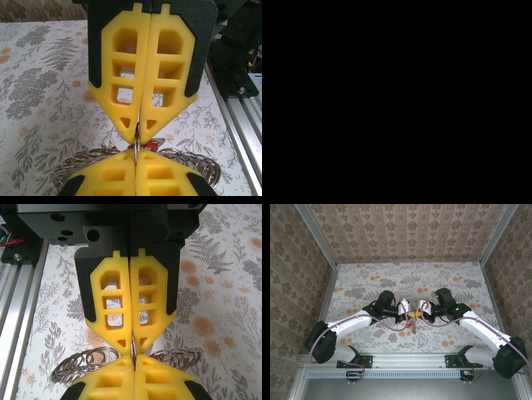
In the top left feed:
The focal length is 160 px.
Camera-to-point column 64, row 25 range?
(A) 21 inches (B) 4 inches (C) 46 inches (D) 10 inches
(A) 21 inches
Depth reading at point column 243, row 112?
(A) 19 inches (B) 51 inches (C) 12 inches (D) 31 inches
(C) 12 inches
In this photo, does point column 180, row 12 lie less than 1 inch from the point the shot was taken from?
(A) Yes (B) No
(B) No
